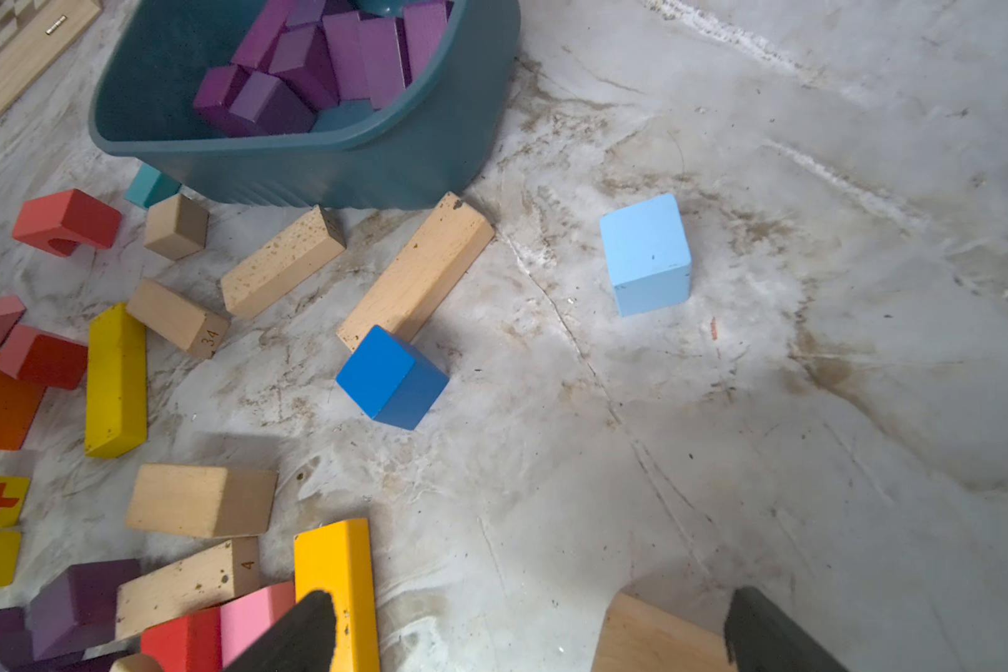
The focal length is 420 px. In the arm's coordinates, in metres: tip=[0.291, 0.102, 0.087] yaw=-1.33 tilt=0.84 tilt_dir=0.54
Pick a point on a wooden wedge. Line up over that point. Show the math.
Wooden wedge: at (656, 655)
Spot straight below the gripper: (594, 577)
Offset right in the image ≈ 0.023 m
Offset up in the image ≈ -0.016 m
Image right, in the arm's axes = (cos(yaw), sin(yaw)) = (cos(-1.33), sin(-1.33)) = (0.238, -0.971)
Image up, in the arm's axes = (-sin(yaw), cos(yaw)) = (0.971, 0.238)
Move = offset right × image right + offset up × image up = 0.023 × (0.238, -0.971) + (-0.016) × (0.971, 0.238) = (-0.010, -0.026) m
Target = tip + move = (0.291, 0.102) + (-0.010, -0.026) = (0.281, 0.076) m
Distance to move = √((-0.010)² + (-0.026)²) = 0.028 m
Lined up before the move (within 0.02 m)? 0.028 ≥ 0.02, so no
